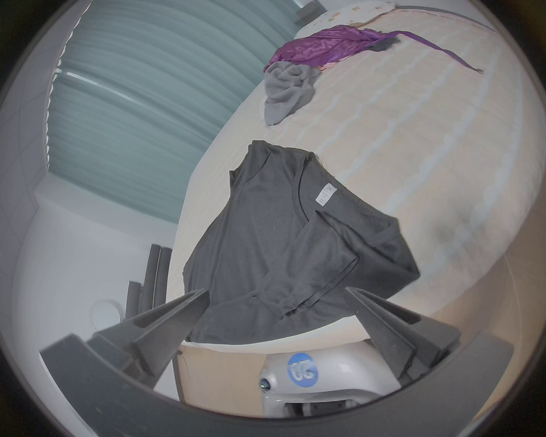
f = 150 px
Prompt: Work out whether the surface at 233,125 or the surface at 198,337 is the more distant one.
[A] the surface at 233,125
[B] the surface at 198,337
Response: A

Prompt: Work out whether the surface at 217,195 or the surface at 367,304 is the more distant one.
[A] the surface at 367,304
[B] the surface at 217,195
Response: B

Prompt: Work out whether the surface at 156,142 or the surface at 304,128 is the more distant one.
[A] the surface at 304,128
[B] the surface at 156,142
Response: B

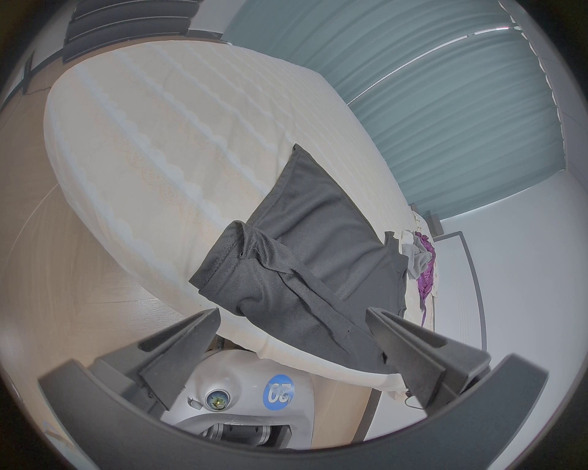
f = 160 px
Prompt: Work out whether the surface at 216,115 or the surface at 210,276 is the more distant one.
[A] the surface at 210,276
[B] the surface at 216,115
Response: B

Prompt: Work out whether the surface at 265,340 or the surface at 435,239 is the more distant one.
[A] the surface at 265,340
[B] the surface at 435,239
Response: B

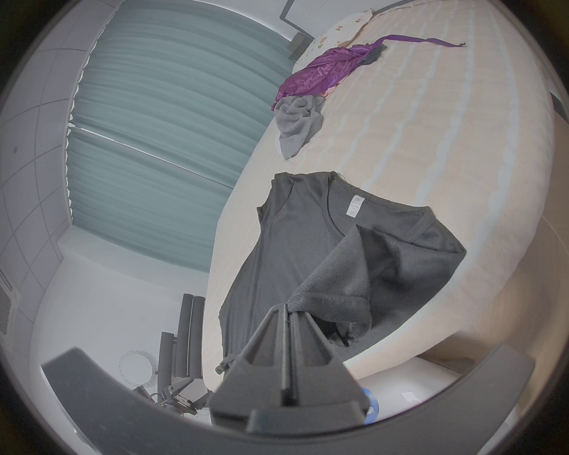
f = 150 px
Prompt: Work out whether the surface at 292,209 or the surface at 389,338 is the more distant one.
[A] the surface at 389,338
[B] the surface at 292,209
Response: B

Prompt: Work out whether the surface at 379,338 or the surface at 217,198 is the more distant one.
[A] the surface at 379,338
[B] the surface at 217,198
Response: B

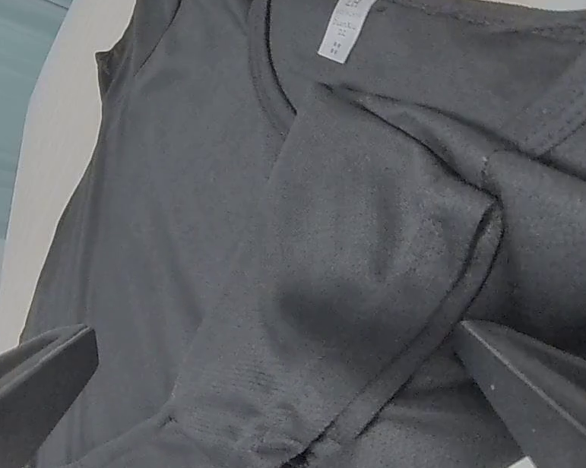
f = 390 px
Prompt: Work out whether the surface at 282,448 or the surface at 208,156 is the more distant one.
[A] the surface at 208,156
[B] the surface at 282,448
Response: A

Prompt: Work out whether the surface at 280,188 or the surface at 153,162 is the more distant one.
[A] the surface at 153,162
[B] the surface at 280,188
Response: A

